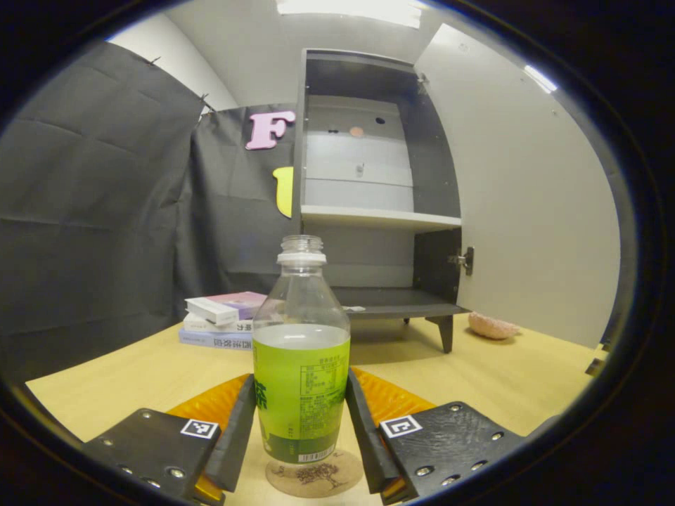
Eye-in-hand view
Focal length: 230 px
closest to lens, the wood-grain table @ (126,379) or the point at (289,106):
The wood-grain table @ (126,379).
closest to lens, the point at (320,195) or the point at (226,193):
The point at (320,195).
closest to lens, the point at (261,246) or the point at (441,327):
The point at (441,327).
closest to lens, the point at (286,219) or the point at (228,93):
The point at (286,219).
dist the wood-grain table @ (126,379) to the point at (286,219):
94.4 centimeters.
